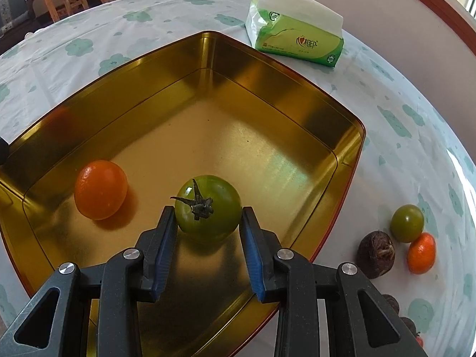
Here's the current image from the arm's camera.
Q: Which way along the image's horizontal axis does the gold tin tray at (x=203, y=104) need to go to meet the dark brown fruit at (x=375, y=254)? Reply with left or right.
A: Right.
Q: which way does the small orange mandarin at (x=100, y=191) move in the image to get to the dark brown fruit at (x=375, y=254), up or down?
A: Down.
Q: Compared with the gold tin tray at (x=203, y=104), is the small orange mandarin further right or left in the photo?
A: Left.
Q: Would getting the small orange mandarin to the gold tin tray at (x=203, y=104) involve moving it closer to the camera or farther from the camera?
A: Farther.
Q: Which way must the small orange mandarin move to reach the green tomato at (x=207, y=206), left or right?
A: Right.
